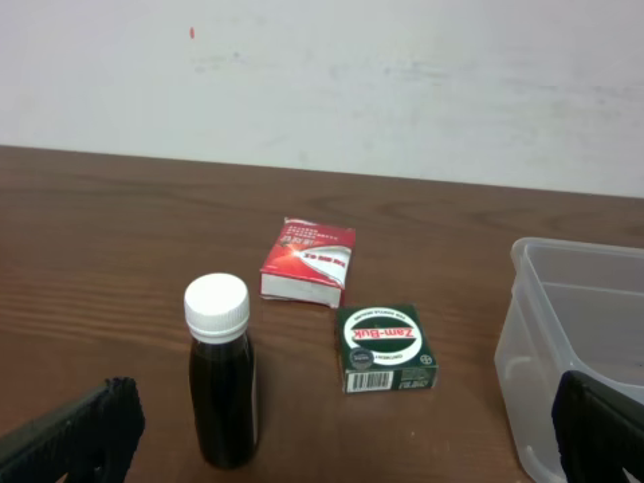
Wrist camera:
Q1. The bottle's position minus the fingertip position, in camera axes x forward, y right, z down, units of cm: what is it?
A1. 11.3, -5.4, 2.6

